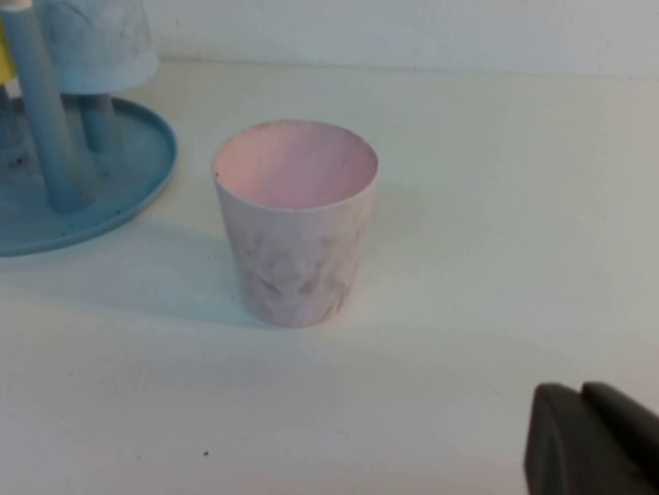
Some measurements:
What distance is point (501, 347) from the camera at? [mm] A rough figure will do. Digits only.
311

Under 140 mm from the camera, point (437, 355)? True or false?
False.

What is the distance between the camera and point (518, 322)? [mm] A rough figure will do. Digits only.
324

closer to camera: point (399, 197) or point (435, 282)?
point (435, 282)

